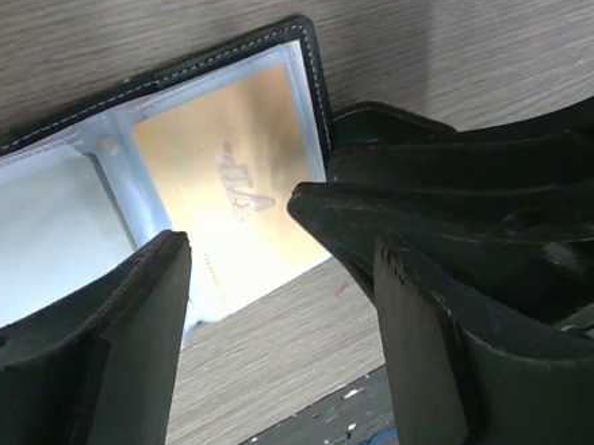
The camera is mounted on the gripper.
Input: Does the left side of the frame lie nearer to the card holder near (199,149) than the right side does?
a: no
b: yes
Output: b
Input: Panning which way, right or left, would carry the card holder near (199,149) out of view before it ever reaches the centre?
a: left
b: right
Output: b
